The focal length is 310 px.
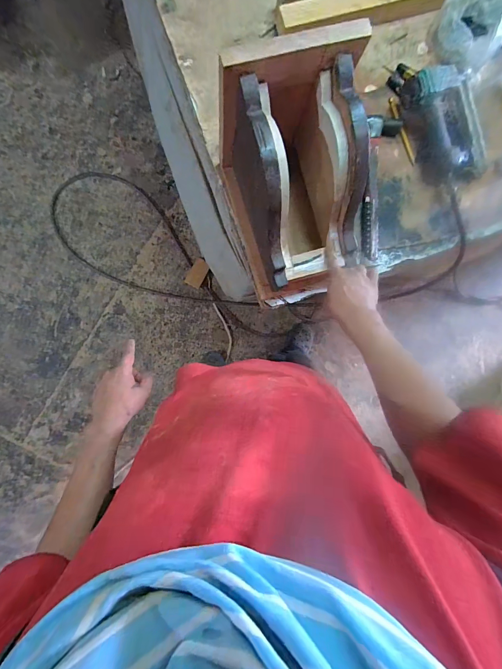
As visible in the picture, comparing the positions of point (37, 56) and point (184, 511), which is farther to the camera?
point (37, 56)

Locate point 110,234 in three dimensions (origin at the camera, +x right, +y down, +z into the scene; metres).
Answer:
(-0.616, -0.439, 1.371)

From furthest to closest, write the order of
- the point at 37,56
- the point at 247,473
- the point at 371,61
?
the point at 37,56, the point at 371,61, the point at 247,473

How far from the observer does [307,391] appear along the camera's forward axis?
1.446 ft

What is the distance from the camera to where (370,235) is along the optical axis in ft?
2.19

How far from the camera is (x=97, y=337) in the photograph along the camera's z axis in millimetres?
1378

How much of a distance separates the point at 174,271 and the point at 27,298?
63.0 centimetres

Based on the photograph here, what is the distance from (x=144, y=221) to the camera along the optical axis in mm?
1389

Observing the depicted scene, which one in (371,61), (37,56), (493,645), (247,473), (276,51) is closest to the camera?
(493,645)

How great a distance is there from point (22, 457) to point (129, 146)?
1.42 metres

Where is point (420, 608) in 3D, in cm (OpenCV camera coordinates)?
(8.3, 13.4, 15.3)

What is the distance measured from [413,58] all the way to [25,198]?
1.45m

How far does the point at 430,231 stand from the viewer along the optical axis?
70.5 centimetres

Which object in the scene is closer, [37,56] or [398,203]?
[398,203]

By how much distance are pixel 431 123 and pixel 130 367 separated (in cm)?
76.7

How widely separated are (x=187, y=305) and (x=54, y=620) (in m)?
1.28

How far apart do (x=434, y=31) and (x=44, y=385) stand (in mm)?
1681

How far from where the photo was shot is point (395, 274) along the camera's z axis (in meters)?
1.46

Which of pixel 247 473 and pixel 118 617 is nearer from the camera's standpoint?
pixel 118 617

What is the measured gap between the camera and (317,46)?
0.41 metres

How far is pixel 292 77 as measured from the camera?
441 mm

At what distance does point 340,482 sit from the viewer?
24.0 cm

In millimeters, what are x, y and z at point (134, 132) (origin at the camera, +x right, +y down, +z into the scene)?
(-504, -876, 1356)
